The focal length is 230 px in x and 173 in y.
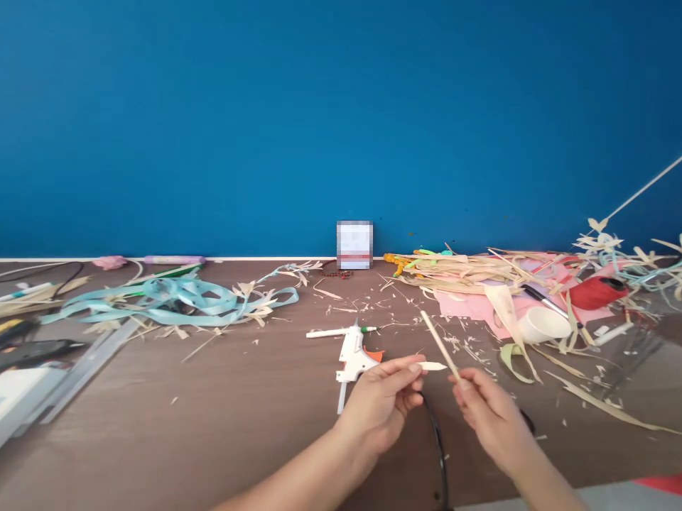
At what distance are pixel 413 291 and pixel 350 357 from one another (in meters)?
0.213

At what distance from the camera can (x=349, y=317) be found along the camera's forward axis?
446 mm

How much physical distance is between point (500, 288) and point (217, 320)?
1.777 ft

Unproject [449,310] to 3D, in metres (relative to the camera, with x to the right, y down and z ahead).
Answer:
(0.218, 0.149, 0.436)

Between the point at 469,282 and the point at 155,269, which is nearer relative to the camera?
the point at 469,282

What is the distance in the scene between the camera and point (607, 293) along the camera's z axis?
1.191 feet

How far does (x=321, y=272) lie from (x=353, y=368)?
0.877 ft

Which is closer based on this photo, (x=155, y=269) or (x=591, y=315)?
(x=591, y=315)

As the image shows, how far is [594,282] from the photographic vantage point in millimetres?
377

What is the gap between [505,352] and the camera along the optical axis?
13.76 inches

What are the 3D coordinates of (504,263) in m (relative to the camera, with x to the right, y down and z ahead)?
(0.391, 0.026, 0.491)

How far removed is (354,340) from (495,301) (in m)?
0.299

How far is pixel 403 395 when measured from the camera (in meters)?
0.270

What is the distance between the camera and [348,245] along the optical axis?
0.483 metres

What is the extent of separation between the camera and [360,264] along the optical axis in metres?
0.537

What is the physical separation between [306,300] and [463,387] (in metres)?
0.323

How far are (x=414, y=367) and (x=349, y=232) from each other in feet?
1.080

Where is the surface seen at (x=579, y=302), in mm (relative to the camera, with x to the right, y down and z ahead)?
(509, 137, 412)

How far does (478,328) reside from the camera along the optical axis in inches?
15.78

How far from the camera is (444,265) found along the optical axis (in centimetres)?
50.6

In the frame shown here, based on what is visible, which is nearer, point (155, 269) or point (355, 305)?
point (355, 305)
